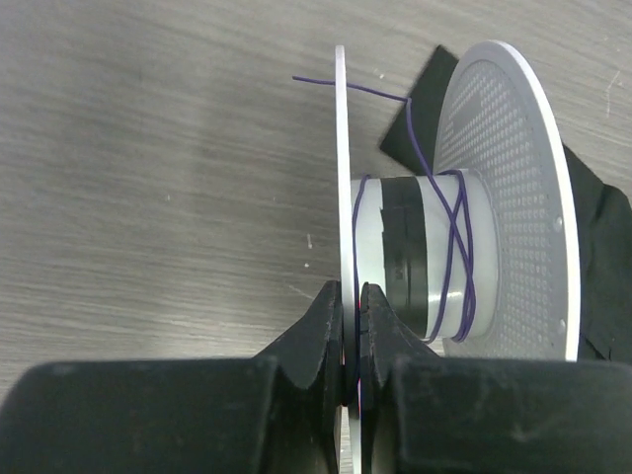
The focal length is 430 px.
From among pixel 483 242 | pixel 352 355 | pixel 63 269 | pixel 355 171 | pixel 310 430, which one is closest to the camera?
pixel 310 430

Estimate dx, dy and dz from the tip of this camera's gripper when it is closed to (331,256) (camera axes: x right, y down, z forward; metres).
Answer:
(0.000, -0.004, 0.176)

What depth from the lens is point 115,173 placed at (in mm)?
282

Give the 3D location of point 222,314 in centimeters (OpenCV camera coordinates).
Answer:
(-6.3, 5.3, 30.1)

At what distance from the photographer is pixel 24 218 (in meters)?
0.267

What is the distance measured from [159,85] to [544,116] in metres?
0.247

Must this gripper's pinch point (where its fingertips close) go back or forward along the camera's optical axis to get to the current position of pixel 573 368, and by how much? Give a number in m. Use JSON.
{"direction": "back", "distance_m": 0.117}

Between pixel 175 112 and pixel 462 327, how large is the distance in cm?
22.8

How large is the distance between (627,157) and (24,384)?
541mm

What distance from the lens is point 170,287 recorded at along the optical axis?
0.955ft

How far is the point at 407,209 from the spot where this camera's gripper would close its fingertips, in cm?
5.0

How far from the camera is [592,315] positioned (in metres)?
0.374

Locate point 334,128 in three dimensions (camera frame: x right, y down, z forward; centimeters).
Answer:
(1.5, -8.3, 32.7)

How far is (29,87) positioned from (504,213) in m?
0.278

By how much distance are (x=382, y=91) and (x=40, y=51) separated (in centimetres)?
22.9

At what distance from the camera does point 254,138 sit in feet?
1.012

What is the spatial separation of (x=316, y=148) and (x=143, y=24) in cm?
13.8

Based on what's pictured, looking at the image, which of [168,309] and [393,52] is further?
[393,52]

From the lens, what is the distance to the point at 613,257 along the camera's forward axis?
1.325 feet

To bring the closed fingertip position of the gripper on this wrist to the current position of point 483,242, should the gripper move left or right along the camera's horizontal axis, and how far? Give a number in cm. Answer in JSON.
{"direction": "right", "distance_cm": 5.7}

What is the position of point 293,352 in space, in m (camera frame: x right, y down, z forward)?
(-0.004, 0.022, 0.084)

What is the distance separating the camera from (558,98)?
39.8 cm

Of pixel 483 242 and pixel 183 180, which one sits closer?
pixel 483 242

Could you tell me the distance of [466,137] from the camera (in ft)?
0.655

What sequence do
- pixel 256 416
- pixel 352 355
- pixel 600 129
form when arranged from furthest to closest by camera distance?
1. pixel 600 129
2. pixel 352 355
3. pixel 256 416

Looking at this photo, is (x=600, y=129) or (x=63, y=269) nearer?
(x=63, y=269)

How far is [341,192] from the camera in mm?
122
